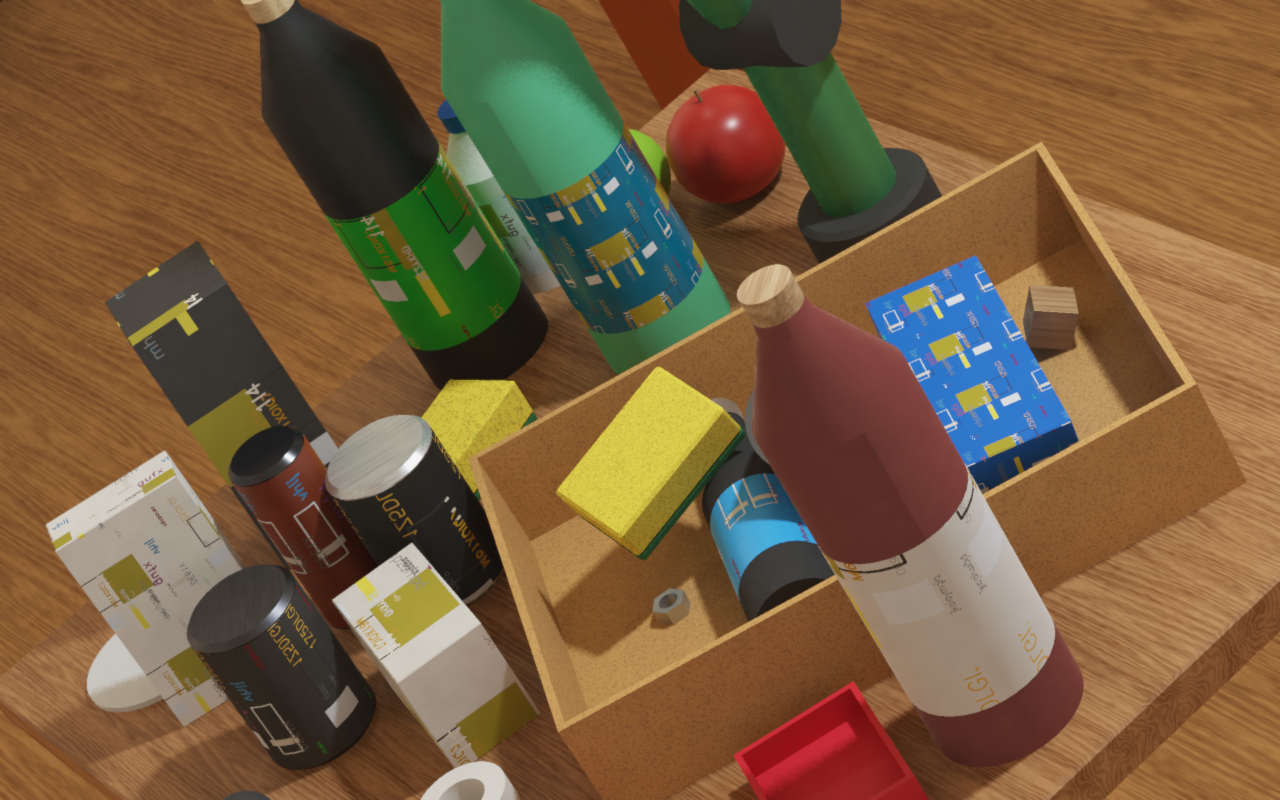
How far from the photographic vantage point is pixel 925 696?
2.219 meters

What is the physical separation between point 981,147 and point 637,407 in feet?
6.020

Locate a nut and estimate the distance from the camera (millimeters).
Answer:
[671, 606], 2459 millimeters

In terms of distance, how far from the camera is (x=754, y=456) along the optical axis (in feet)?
8.046

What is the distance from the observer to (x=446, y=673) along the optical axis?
7.954 ft

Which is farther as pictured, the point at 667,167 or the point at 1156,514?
the point at 667,167

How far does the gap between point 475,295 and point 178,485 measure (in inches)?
10.98

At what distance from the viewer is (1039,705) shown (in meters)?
2.221

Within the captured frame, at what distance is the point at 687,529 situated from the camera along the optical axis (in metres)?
2.529

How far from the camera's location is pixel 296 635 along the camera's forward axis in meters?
2.480

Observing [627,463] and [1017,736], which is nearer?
[1017,736]

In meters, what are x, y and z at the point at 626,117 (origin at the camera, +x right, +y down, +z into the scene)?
(-0.015, -0.313, 4.630)

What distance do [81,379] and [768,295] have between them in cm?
275.0

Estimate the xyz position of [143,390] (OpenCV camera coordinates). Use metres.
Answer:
(-0.555, -0.011, 4.669)

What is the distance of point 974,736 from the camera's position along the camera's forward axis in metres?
2.226

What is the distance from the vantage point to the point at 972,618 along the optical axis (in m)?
2.181

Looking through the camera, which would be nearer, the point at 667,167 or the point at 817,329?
the point at 817,329

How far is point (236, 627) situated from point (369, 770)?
0.390ft
